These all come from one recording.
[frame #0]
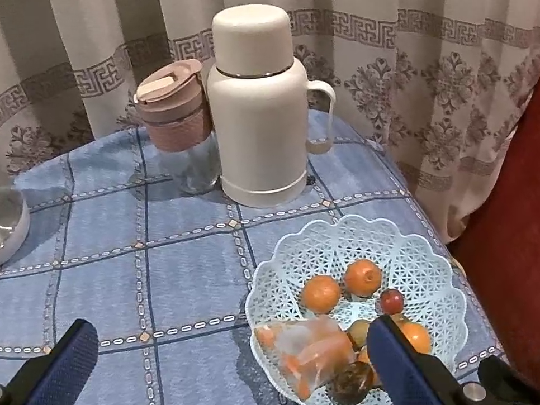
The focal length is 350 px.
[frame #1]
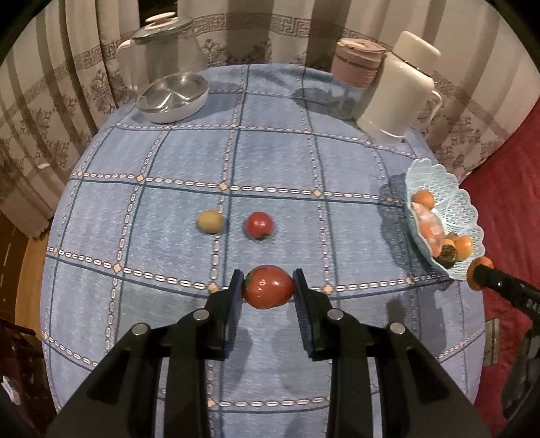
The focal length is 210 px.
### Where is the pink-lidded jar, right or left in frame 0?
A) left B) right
A

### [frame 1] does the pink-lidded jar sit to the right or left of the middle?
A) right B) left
A

